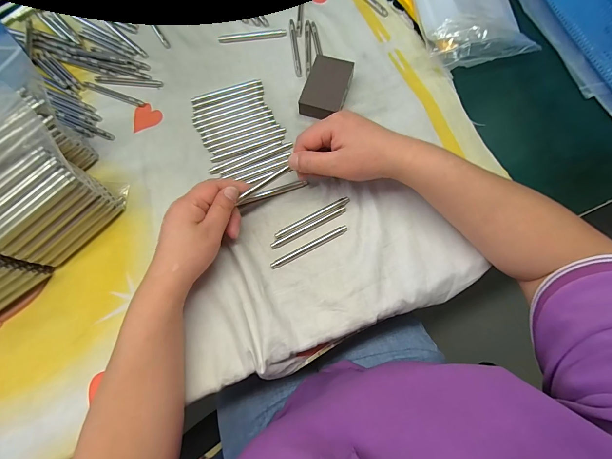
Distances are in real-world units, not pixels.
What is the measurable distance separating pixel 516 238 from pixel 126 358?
363mm

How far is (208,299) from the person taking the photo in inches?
12.81

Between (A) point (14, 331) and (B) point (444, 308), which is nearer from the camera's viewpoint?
(A) point (14, 331)

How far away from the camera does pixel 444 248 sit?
0.335m

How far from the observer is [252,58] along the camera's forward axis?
41.7 cm

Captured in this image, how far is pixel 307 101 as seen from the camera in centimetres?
36.5

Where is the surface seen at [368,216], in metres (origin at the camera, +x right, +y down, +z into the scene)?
(0.071, -0.015, 0.345)

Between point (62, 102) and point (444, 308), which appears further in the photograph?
point (444, 308)

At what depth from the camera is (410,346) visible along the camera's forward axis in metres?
0.451

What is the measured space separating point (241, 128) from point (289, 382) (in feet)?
1.243

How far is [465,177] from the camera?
28.1 centimetres

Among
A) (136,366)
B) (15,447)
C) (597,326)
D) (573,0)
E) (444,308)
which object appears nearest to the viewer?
(597,326)

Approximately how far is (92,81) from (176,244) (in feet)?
1.013

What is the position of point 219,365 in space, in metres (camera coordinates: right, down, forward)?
(-0.087, 0.138, 0.307)

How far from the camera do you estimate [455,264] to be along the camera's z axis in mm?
326

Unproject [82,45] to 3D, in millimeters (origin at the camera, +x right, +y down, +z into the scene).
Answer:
(-316, -261, 428)

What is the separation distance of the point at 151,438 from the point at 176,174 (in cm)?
27.2

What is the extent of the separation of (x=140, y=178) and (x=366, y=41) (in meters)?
0.350

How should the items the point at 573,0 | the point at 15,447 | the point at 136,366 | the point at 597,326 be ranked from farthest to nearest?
the point at 573,0, the point at 15,447, the point at 136,366, the point at 597,326

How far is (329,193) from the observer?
0.357m

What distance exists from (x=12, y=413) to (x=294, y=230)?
338 mm

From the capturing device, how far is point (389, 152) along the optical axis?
11.20 inches

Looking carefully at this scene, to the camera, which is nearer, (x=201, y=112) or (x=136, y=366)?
(x=136, y=366)
